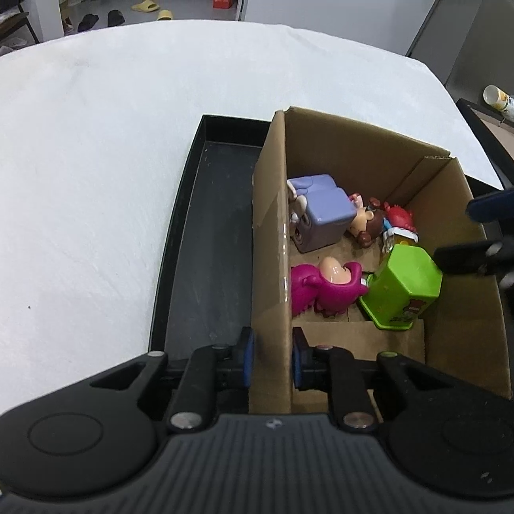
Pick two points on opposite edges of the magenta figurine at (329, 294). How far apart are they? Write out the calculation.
Real size ≈ 4.0 cm
Edges: (328, 257), (330, 315)
Size in the image = √((330 − 328)² + (315 − 257)²) = 58 px
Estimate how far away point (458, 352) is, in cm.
17.6
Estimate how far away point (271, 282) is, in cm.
13.9
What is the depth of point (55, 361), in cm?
17.3
